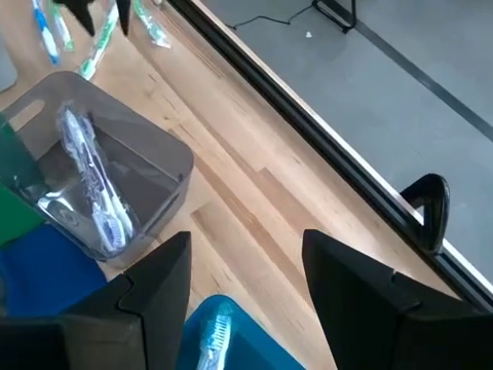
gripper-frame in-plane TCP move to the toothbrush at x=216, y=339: Left 15 mm; down 169 mm
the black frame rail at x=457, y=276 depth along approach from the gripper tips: 211 mm
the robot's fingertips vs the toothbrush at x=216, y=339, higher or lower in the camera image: Higher
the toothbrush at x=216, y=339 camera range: 285 mm
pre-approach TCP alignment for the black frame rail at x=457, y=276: Right 250 mm; down 168 mm
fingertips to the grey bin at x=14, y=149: 360 mm
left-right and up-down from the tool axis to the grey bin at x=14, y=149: Left 242 mm; down 38 mm
